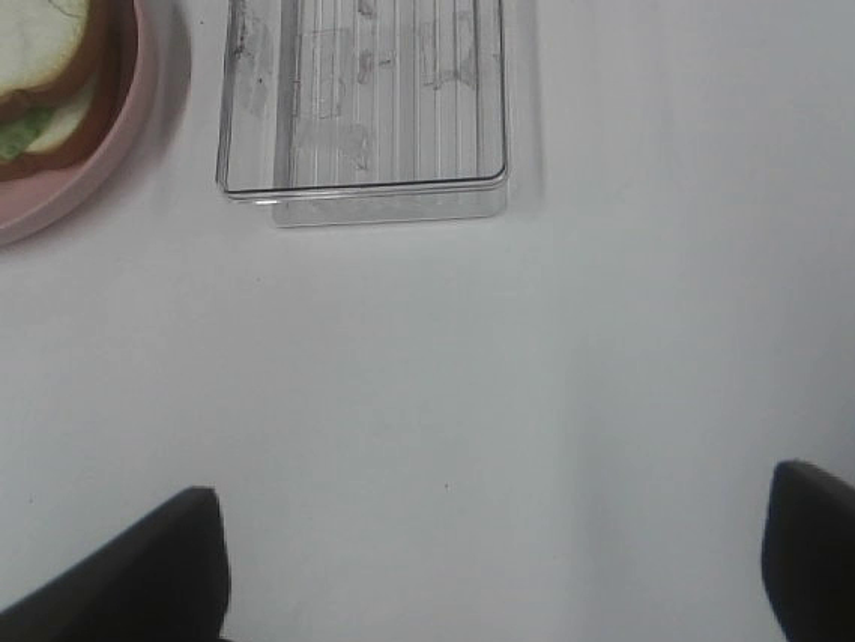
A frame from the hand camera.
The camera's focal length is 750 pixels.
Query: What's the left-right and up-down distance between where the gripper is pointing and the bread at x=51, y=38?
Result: 22 centimetres left / 8 centimetres up
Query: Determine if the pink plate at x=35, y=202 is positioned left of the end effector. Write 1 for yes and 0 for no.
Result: 1
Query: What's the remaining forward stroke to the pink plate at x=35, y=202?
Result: 30 centimetres
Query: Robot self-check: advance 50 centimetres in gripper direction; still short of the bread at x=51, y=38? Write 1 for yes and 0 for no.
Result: 0
